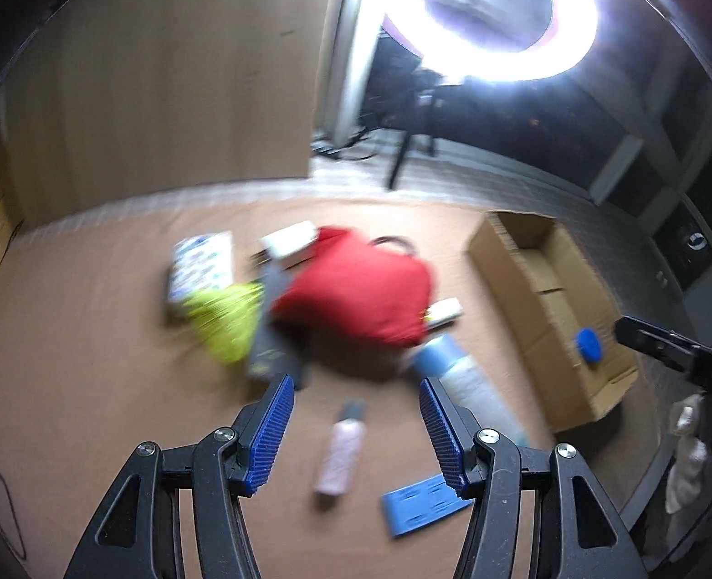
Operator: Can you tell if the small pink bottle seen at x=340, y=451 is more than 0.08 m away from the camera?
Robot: Yes
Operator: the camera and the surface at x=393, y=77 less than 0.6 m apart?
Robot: Yes
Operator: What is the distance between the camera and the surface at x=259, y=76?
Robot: 0.248 m
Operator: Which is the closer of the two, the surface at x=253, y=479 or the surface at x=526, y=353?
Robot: The surface at x=253, y=479
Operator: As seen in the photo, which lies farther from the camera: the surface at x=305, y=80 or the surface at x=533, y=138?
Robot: The surface at x=533, y=138
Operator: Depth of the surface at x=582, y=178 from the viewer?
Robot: 0.647 m
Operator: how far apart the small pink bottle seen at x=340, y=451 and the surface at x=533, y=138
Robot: 0.761 m
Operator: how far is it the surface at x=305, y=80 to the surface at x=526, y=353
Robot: 0.401 m
